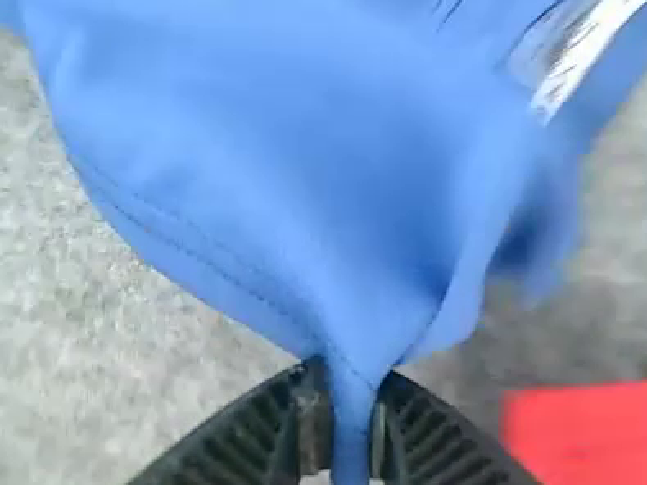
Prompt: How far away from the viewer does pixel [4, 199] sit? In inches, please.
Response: 7.8 inches

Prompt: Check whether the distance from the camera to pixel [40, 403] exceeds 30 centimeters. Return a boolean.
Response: False

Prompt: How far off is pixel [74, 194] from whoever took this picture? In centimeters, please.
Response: 20.2 centimeters

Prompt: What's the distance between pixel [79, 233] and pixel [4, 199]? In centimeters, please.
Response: 2.0 centimeters

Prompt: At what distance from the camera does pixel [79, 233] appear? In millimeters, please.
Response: 203 millimeters

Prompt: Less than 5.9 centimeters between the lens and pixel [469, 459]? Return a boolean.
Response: False

